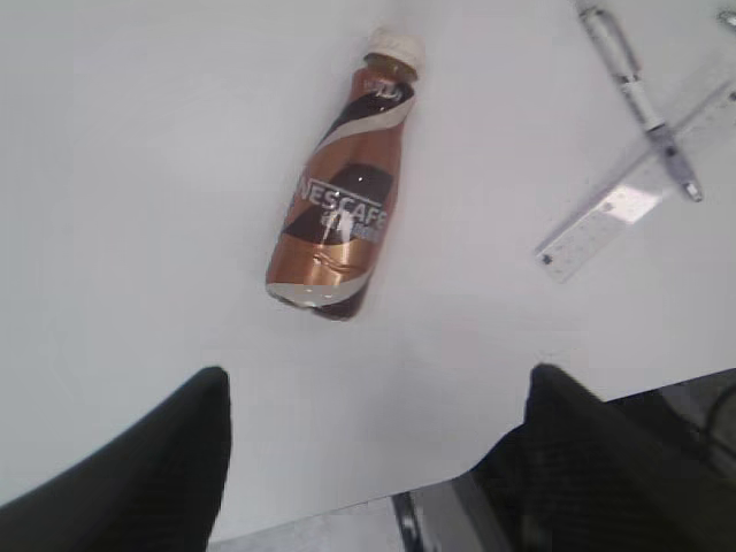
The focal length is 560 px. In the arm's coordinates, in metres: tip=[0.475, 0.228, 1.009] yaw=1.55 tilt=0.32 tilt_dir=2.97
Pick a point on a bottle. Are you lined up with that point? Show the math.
Bottle: at (326, 253)
Going straight down, the gripper lands at: (357, 298)
Error right in the picture ≈ -0.018 m
Error up in the picture ≈ 0.025 m
Picture right, in the arm's axes = (cos(yaw), sin(yaw)) = (cos(1.55), sin(1.55)) = (0.021, 1.000)
Picture up, in the arm's axes = (-sin(yaw), cos(yaw)) = (-1.000, 0.021)
Move = error right × picture right + error up × picture up = -0.018 × (0.021, 1.000) + 0.025 × (-1.000, 0.021) = (-0.025, -0.017) m
Target = tip + move = (0.475, 0.228) + (-0.025, -0.017) = (0.450, 0.211) m
Length of the move = √((-0.025)² + (-0.017)²) = 0.030 m
Lined up (within 0.02 m)? 0.030 ≥ 0.02, so no
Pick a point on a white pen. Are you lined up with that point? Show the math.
White pen: at (599, 22)
Going straight down, the gripper lands at: (357, 298)
Error right in the picture ≈ 0.147 m
Error up in the picture ≈ 0.165 m
Picture right, in the arm's axes = (cos(yaw), sin(yaw)) = (cos(1.55), sin(1.55)) = (0.021, 1.000)
Picture up, in the arm's axes = (-sin(yaw), cos(yaw)) = (-1.000, 0.021)
Move = error right × picture right + error up × picture up = 0.147 × (0.021, 1.000) + 0.165 × (-1.000, 0.021) = (-0.162, 0.150) m
Target = tip + move = (0.475, 0.228) + (-0.162, 0.150) = (0.313, 0.378) m
Length of the move = √((-0.162)² + 0.150²) = 0.221 m
Lined up (within 0.02 m)? 0.221 ≥ 0.02, so no
